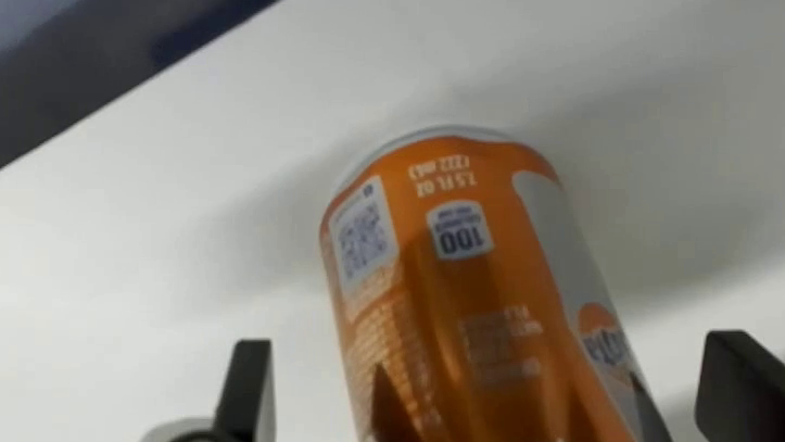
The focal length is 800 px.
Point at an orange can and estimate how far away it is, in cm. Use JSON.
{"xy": [493, 329], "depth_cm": 14.1}
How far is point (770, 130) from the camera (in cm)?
18.5
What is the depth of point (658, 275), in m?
0.22
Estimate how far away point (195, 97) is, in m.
0.15
